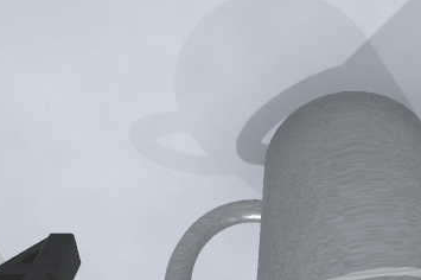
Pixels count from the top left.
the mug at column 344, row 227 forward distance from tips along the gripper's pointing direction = 0.016 metres.
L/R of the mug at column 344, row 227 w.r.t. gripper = Right.
